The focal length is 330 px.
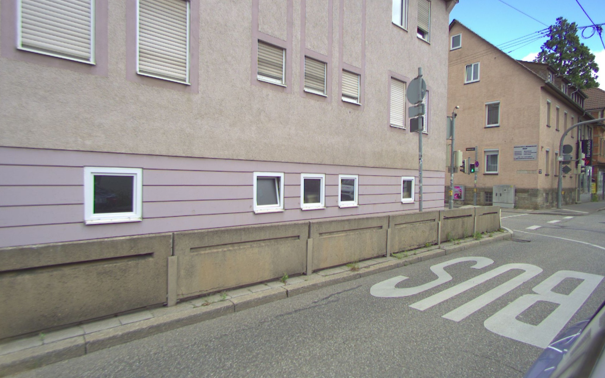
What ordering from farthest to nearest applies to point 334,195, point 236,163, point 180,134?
point 334,195 > point 236,163 > point 180,134

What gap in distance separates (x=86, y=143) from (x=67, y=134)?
10.1 inches

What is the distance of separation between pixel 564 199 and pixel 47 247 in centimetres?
2924

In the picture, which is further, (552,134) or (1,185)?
(552,134)

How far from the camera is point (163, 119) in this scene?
5.25m

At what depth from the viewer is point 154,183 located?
5226 mm

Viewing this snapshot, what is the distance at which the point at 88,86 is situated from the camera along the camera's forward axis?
4.55 meters

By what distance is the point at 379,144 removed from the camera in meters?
9.15

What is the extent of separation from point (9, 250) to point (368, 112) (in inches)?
304

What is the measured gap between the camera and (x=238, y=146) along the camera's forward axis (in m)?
6.22

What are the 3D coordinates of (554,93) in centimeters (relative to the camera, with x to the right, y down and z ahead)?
(1612, -589, 2132)

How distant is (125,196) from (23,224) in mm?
1250

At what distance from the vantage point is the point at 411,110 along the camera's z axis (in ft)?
25.8

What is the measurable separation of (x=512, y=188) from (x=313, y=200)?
17.9 metres

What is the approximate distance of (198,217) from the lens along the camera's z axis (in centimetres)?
571

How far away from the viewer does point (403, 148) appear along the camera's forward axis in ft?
32.7

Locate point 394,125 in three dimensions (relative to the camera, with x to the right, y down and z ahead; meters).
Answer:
(2.66, -1.77, 9.58)

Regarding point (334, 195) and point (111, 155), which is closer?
point (111, 155)

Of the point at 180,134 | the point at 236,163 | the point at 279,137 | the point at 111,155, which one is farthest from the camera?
the point at 279,137

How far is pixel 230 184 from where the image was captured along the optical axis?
20.1 ft

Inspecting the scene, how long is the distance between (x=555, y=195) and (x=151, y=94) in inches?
999

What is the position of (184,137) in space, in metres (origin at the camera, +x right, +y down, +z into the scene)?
(-2.00, -0.84, 5.51)

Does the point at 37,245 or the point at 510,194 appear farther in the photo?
the point at 510,194
